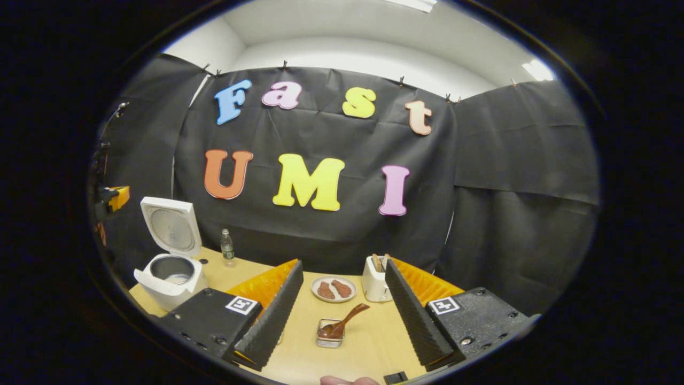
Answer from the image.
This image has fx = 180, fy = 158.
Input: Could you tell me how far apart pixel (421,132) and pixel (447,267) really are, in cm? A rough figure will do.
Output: 104 centimeters
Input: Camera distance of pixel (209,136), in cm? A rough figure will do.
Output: 73 centimeters
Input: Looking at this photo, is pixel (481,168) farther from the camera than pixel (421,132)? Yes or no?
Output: No
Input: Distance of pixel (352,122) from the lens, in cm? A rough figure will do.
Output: 93 centimeters
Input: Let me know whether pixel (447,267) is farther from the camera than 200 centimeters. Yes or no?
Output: No
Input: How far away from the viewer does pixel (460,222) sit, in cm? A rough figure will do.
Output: 91 centimeters
